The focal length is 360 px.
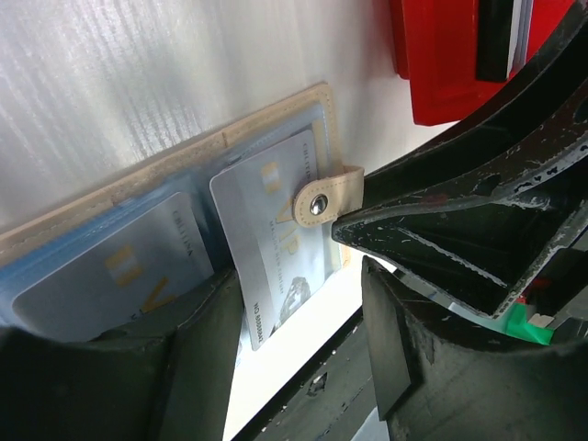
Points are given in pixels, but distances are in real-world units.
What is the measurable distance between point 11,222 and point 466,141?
0.511 ft

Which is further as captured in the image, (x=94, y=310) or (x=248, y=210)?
(x=248, y=210)

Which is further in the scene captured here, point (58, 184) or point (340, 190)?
point (340, 190)

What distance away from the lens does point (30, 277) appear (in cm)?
9.1

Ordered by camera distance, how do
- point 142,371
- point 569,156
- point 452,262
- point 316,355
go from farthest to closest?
point 316,355 > point 452,262 > point 569,156 > point 142,371

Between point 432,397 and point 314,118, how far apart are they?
0.113 meters

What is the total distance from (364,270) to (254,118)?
0.071 m

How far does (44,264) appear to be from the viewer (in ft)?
0.306

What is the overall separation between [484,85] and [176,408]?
0.171 meters

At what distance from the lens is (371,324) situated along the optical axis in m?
0.123

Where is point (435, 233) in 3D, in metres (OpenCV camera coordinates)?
(0.057, 0.005, 0.149)

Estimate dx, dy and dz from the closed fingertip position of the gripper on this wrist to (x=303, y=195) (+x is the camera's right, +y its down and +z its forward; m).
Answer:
(0.001, -0.030, 0.000)

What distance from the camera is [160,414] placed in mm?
67

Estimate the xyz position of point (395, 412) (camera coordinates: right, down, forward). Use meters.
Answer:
(0.025, 0.050, 0.092)

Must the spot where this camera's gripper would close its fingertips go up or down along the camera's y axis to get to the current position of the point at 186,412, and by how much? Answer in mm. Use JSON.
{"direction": "down", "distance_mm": 22}

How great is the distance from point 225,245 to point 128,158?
0.048 meters

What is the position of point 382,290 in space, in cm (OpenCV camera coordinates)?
(2.5, 2.1, 10.6)

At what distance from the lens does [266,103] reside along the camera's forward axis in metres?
0.134

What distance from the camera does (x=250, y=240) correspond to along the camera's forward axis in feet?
0.460

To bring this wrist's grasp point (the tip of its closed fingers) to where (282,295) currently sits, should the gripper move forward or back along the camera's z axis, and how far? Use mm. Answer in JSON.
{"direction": "forward", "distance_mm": 19}

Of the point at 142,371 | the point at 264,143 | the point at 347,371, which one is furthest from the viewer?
the point at 347,371

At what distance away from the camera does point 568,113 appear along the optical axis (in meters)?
0.100

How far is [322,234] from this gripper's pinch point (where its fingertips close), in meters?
0.030

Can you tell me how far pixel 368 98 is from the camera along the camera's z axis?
0.587 ft

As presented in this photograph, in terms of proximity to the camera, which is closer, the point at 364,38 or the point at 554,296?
the point at 554,296

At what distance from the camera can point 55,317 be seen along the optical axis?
9.7cm

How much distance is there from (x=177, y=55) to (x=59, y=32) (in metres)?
0.030
